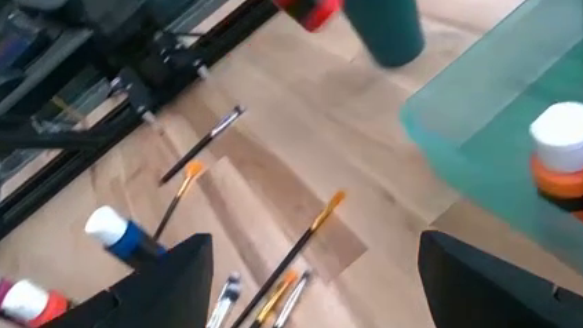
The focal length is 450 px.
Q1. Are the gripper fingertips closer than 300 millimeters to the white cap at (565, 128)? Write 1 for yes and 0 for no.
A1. 1

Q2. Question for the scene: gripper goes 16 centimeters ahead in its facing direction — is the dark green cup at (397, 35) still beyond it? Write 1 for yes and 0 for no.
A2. 1

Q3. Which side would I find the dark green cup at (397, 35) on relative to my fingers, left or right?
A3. right

